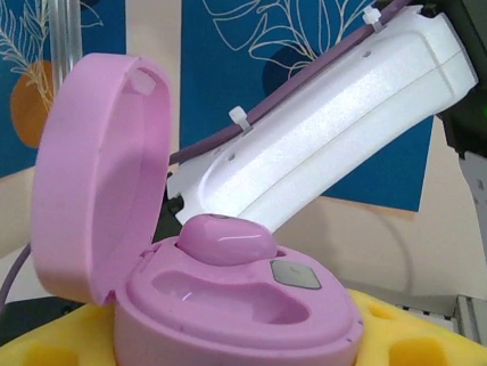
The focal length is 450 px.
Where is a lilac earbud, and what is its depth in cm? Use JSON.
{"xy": [214, 240], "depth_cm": 8.1}
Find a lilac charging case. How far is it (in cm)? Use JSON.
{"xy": [242, 342], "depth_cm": 5.5}
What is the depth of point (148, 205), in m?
0.102
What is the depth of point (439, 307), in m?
0.708
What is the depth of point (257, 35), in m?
0.722
